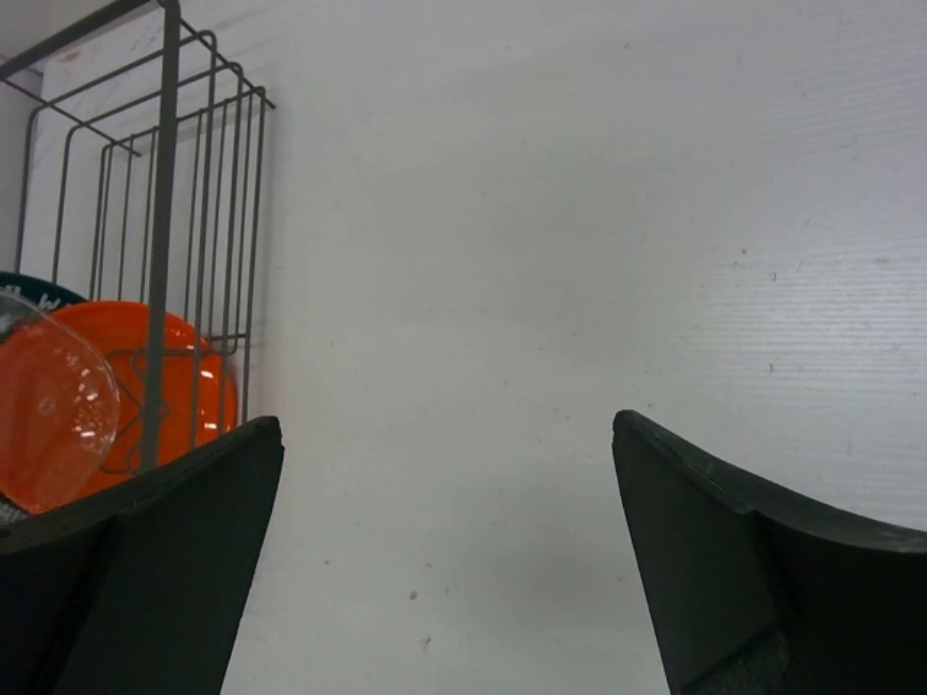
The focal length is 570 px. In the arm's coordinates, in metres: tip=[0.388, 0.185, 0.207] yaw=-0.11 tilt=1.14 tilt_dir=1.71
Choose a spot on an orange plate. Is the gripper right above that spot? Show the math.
Orange plate: at (113, 326)
Going straight down, the gripper lands at: (615, 445)
Offset right in the image ~ -0.307 m
Offset up in the image ~ 0.084 m
Image right, in the arm's axes = (cos(yaw), sin(yaw)) = (cos(-0.11), sin(-0.11)) = (0.994, -0.110)
Image up, in the arm's axes = (-sin(yaw), cos(yaw)) = (0.110, 0.994)
Move = offset right * image right + offset up * image up = -0.307 * (0.994, -0.110) + 0.084 * (0.110, 0.994) = (-0.296, 0.117) m
Goal = tip + move = (0.388, 0.185) + (-0.296, 0.117) = (0.092, 0.302) m
Length of the move = sqrt((-0.296)**2 + 0.117**2) = 0.318 m
Lined up (within 0.02 m)? 0.318 >= 0.02, so no
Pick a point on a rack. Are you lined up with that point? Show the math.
Rack: at (160, 228)
Going straight down, the gripper lands at: (615, 445)
Offset right in the image ~ -0.224 m
Offset up in the image ~ 0.126 m
Image right, in the arm's axes = (cos(yaw), sin(yaw)) = (cos(-0.11), sin(-0.11)) = (0.994, -0.110)
Image up, in the arm's axes = (-sin(yaw), cos(yaw)) = (0.110, 0.994)
Move = offset right * image right + offset up * image up = -0.224 * (0.994, -0.110) + 0.126 * (0.110, 0.994) = (-0.209, 0.150) m
Goal = tip + move = (0.388, 0.185) + (-0.209, 0.150) = (0.179, 0.335) m
Length of the move = sqrt((-0.209)**2 + 0.150**2) = 0.257 m
Lined up (within 0.02 m)? 0.257 >= 0.02, so no
